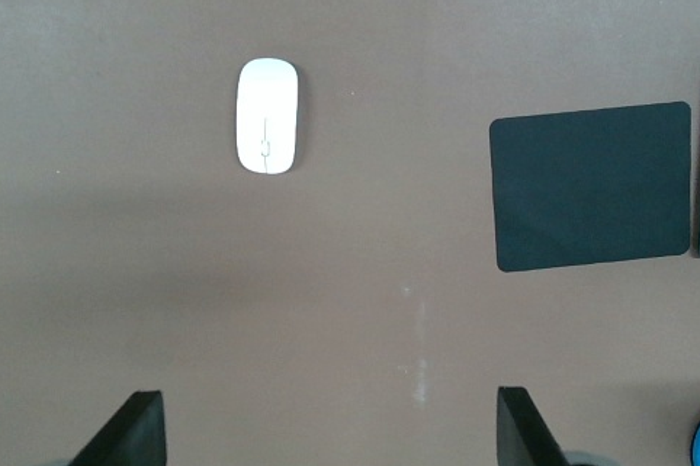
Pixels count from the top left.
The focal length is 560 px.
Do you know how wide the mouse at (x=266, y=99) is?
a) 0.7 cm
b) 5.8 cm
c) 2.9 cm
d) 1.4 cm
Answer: b
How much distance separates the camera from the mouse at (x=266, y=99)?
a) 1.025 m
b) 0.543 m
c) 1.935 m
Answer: b
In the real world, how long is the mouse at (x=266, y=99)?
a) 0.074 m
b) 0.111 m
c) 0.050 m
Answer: b
